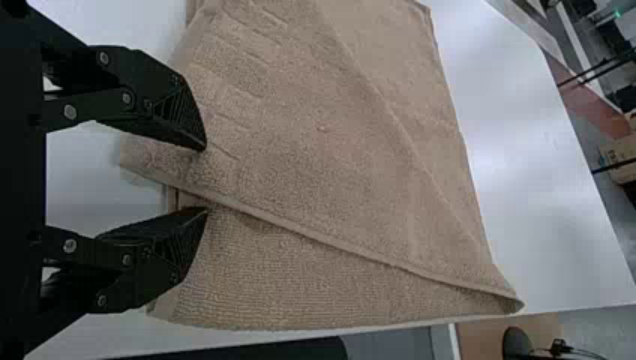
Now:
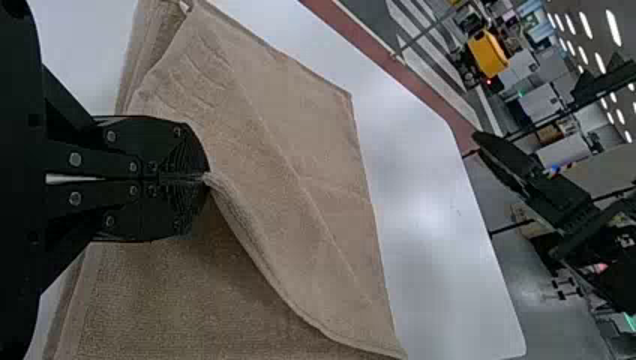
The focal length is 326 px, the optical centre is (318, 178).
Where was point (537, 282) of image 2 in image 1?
[629, 233]
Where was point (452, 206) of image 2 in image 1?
[547, 137]
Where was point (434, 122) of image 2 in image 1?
[522, 43]
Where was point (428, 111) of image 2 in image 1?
[515, 30]
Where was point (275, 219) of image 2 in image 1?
[363, 144]
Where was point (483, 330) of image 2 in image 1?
[589, 273]
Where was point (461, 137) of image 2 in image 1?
hidden
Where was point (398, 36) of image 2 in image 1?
out of view
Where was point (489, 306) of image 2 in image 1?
[594, 248]
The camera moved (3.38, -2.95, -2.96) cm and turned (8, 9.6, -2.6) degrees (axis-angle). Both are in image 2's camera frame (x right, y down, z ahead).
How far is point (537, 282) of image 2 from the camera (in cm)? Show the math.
Match in image 1: (629, 233)
Lens distortion: small
Corrected for the turn = (629, 233) rotated by (-8, -9.6, 2.6) degrees = (543, 283)
Shift in x = 543 − 537 = 6 px, too small to triangulate
Depth ≈ 365.9 cm
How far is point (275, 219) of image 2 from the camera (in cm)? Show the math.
Match in image 1: (363, 144)
Lens distortion: small
Corrected for the turn = (363, 144) rotated by (-8, -9.6, 2.6) degrees = (308, 191)
Shift in x = 308 − 275 = 33 px
Pixels from centre = 308 − 318 = -10 px
Depth = (focal length × move right − pixels from centre × move ahead) ÷ shift = (326 × 3.38 − (-10) × (-2.96)) ÷ 33 = (1101.88 − 29.6) ÷ 33 = 1072.28 ÷ 33 = 32.5 cm
